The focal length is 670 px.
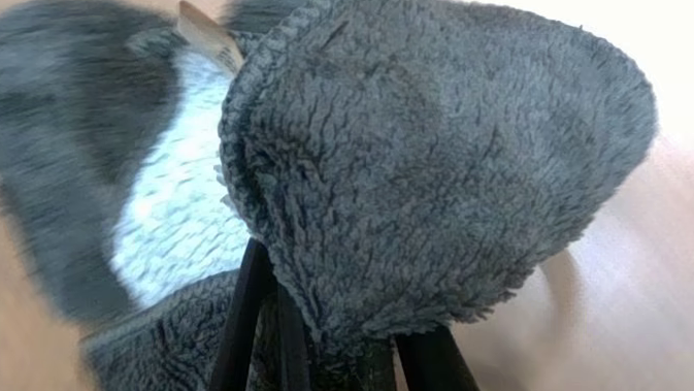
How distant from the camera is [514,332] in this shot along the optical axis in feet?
0.510

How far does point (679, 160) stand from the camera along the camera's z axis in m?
0.148

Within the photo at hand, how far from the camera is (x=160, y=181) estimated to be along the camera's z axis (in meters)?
0.132

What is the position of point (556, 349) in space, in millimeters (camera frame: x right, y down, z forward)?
(47, 35, 155)

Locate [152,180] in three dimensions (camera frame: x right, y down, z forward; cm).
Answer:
(-4.0, -0.3, 13.2)

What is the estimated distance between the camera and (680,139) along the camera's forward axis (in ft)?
0.482

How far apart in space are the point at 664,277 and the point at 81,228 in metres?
0.127

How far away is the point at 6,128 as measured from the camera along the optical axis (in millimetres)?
137

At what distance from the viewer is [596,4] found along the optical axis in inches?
5.63

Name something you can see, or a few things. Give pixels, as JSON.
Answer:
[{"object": "cloth", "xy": [432, 144]}]

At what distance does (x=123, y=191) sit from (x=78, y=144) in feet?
0.045

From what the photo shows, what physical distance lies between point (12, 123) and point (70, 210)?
23 millimetres

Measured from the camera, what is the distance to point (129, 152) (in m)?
0.133

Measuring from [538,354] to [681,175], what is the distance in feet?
0.158

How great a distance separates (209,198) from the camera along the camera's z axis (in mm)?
131
